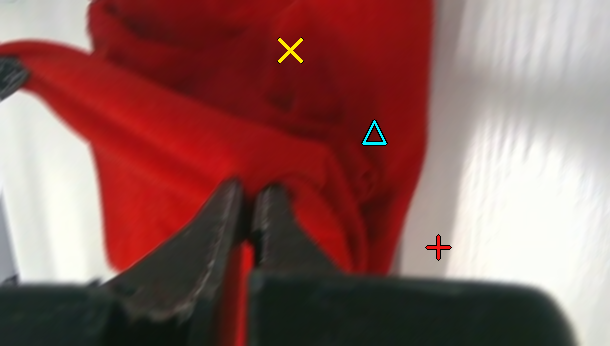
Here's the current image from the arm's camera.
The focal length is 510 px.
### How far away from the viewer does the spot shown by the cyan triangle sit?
0.196 m

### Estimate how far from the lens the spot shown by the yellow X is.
0.209 m

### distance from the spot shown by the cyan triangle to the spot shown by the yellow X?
0.049 m

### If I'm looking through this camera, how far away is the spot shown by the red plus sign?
0.207 m

